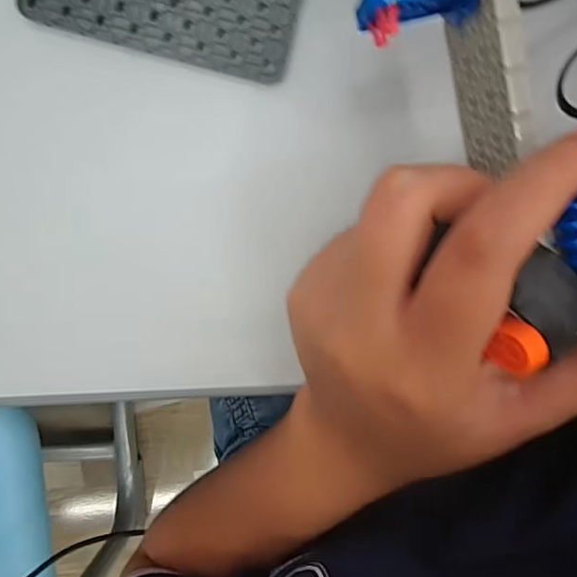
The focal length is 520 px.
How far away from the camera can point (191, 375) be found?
0.480 meters

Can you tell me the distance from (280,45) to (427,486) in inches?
8.01

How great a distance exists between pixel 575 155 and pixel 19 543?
64.3cm

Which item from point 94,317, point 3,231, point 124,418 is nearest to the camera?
point 3,231

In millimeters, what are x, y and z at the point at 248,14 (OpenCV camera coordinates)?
(-14, -103, 195)

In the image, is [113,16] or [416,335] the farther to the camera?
[113,16]

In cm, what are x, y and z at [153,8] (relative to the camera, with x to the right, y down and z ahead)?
(-5.0, -10.4, 19.6)

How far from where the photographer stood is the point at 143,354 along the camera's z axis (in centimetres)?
45.4

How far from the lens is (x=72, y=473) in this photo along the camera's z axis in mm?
938

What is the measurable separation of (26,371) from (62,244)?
0.095m

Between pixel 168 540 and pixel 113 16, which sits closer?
pixel 113 16

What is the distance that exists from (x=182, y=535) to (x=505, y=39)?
296 millimetres

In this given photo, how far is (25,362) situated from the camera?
37.2 centimetres

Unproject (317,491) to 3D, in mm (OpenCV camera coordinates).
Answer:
(12, 84, 217)

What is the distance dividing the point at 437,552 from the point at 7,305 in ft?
1.003

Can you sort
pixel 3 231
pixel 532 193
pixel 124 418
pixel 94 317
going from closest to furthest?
1. pixel 532 193
2. pixel 3 231
3. pixel 94 317
4. pixel 124 418

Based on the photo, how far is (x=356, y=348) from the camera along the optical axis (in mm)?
144

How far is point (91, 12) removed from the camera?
19.7cm

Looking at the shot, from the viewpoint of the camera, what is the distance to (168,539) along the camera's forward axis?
1.037 ft

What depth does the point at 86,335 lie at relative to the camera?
0.416 metres

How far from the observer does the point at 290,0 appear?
7.68 inches

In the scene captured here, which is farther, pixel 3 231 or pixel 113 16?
pixel 3 231
